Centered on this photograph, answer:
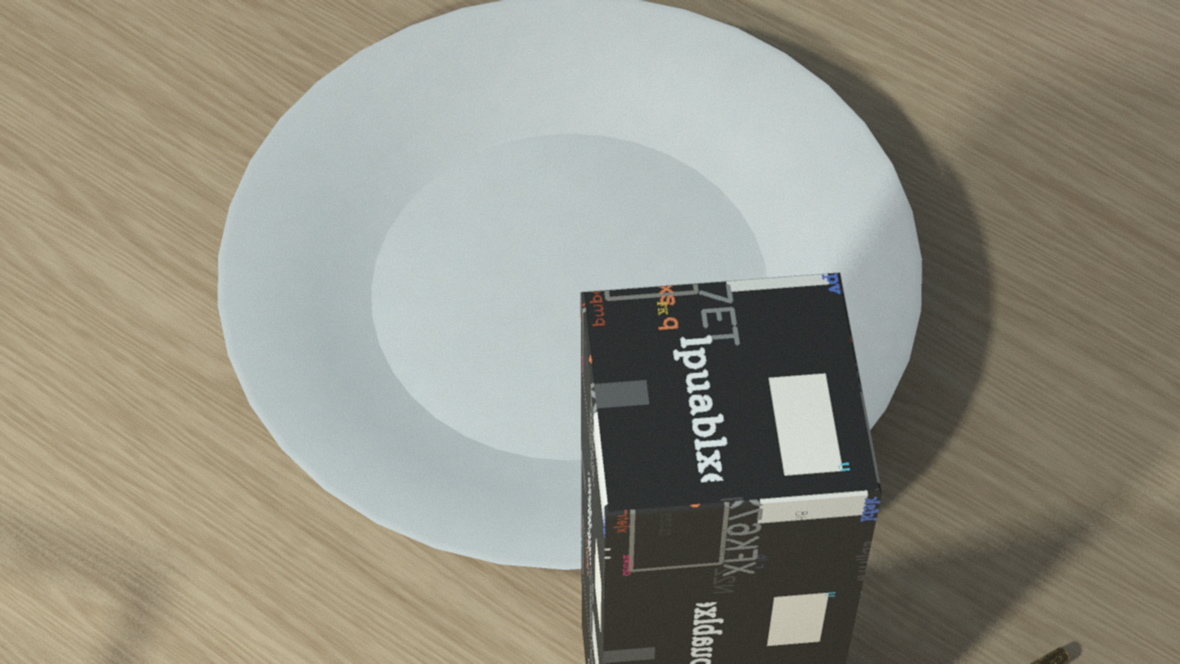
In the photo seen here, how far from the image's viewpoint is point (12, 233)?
2.905ft

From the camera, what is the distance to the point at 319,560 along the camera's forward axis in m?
0.807

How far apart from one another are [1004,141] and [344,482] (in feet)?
0.985

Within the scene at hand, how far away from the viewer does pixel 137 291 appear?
87.1 centimetres

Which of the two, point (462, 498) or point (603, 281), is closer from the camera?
point (462, 498)

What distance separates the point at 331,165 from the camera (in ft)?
2.905

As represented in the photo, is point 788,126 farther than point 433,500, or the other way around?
point 788,126

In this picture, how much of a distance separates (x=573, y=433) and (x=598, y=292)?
8.32 inches

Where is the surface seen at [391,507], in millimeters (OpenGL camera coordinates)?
(-68, -60, -794)

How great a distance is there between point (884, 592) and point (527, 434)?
139 mm

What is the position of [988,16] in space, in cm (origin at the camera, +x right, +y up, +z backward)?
(16.3, 12.9, -94.8)

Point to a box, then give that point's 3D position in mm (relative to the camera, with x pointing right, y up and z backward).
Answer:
(723,473), at (34, -36, -594)

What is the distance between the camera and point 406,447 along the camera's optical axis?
82.1cm

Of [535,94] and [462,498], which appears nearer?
[462,498]

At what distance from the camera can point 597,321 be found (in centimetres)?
62.0

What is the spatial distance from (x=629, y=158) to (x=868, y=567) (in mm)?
195

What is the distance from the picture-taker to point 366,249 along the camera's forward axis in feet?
2.870

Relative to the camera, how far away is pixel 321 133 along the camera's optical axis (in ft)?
2.916
